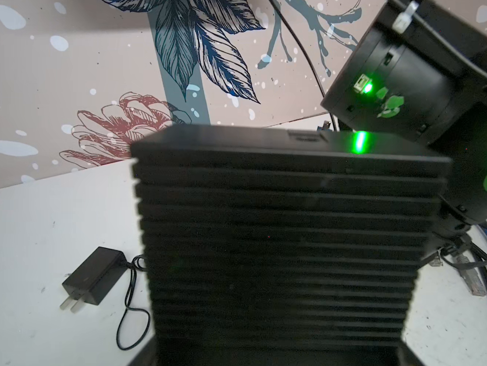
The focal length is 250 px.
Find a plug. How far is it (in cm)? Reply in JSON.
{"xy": [87, 285], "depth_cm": 24.8}
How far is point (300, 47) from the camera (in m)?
0.650
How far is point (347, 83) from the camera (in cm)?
13.1
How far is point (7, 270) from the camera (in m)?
0.295
